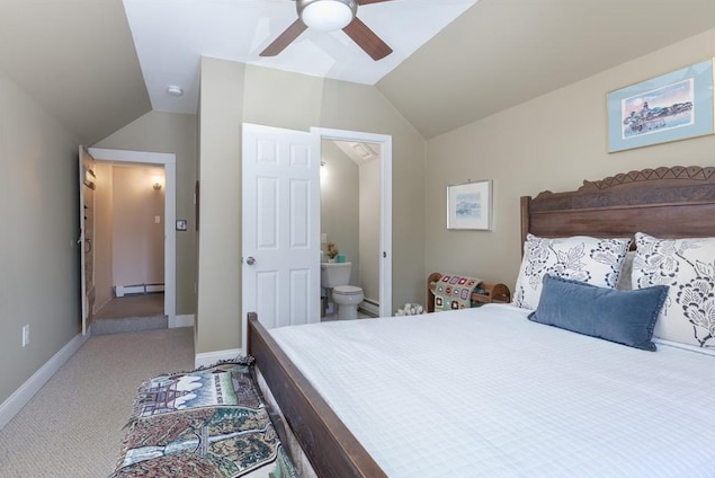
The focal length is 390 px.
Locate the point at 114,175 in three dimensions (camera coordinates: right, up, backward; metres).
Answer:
(-4.01, 1.05, -6.38)

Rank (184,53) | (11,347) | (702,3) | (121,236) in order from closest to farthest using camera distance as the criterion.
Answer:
1. (702,3)
2. (11,347)
3. (184,53)
4. (121,236)

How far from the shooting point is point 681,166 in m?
2.07

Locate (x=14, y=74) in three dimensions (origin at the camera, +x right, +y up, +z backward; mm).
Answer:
(-2161, 1031, -2438)

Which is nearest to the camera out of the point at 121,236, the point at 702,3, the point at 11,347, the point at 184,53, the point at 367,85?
the point at 702,3

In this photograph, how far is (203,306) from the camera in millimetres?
3317

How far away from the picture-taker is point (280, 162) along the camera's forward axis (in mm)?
3432

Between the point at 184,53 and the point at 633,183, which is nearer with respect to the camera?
the point at 633,183

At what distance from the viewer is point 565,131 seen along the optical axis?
276 centimetres

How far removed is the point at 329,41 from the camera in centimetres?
304

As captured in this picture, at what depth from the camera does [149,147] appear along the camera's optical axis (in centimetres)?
457

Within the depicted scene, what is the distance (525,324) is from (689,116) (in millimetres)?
1403

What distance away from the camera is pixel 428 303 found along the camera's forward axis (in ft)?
12.9

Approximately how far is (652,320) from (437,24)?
231 cm

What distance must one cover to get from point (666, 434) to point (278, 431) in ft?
3.75

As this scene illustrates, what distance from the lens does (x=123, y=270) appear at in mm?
6434

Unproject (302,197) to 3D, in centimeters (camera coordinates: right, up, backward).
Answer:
(-51, 38, -354)

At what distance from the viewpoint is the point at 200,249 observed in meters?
3.31

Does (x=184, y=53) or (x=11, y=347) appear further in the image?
(x=184, y=53)

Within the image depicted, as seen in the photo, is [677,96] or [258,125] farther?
[258,125]

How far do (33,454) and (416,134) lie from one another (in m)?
3.96

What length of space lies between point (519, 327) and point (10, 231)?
315 cm

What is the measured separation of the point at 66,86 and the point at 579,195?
380 centimetres
